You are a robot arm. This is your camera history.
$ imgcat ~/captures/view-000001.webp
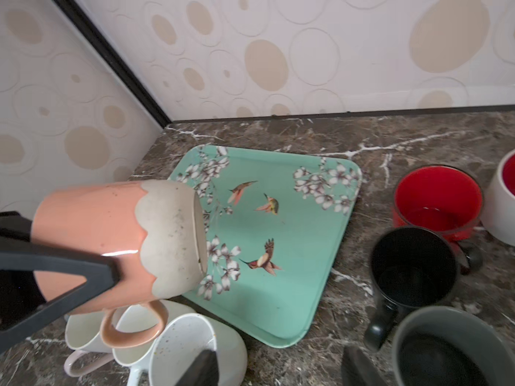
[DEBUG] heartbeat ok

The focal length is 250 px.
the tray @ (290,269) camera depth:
38.4 cm
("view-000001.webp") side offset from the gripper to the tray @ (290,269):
right by 1.9 cm
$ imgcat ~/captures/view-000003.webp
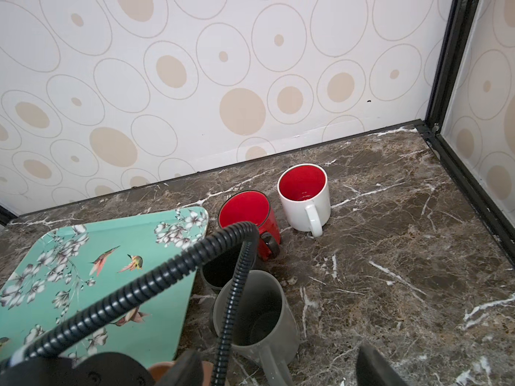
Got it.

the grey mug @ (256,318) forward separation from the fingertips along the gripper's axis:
19.5 cm
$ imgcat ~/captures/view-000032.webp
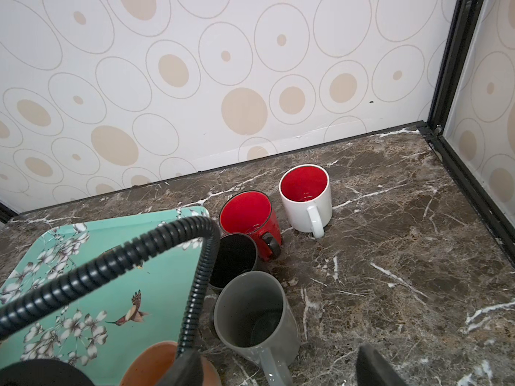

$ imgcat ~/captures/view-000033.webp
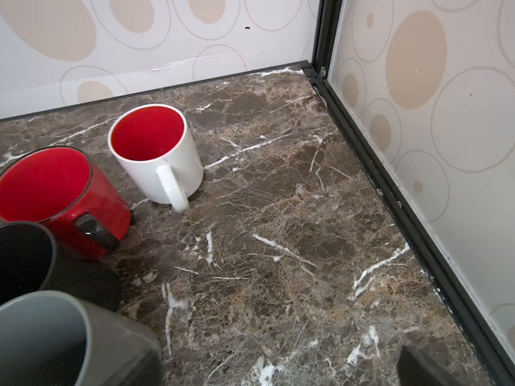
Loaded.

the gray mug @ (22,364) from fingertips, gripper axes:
left by 18.4 cm, down by 7.9 cm and forward by 5.5 cm
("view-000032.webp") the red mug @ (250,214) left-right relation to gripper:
left
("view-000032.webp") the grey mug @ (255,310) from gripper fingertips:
25.9 cm
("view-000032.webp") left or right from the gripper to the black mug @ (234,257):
left
